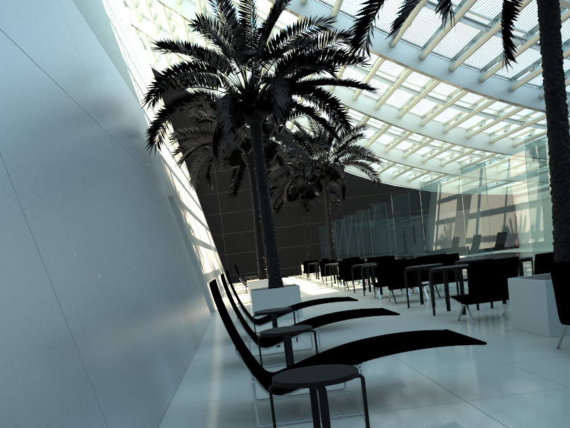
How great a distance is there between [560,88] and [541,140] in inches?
98.7

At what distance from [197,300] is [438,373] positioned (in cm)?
770

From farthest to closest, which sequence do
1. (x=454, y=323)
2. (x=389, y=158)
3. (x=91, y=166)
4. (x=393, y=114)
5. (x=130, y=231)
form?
(x=389, y=158) → (x=393, y=114) → (x=454, y=323) → (x=130, y=231) → (x=91, y=166)

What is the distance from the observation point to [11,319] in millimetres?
2834

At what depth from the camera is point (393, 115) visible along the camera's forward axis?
2583 centimetres

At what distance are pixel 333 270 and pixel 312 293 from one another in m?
4.29

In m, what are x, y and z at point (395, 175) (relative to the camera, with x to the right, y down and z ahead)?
(6.37, -2.10, 37.24)

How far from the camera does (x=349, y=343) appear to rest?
18.1 feet

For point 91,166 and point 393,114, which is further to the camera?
point 393,114

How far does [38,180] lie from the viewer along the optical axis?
4.27m

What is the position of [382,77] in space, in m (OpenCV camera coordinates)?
(3.33, -4.61, 22.87)

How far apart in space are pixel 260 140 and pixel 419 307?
15.4 ft

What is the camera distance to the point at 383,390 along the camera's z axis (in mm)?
5331

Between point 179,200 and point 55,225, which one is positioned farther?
point 179,200

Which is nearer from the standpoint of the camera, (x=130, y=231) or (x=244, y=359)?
(x=244, y=359)

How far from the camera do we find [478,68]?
1993cm

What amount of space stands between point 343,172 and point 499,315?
15957 mm

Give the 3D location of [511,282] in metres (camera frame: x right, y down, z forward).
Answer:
(2.86, 0.87, 7.96)

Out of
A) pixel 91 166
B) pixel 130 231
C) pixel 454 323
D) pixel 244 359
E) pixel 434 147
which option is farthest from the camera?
pixel 434 147

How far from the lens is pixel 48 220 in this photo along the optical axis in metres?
4.13

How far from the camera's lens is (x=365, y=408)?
152 inches

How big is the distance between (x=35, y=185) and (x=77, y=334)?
108 centimetres

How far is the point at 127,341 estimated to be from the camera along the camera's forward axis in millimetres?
5010
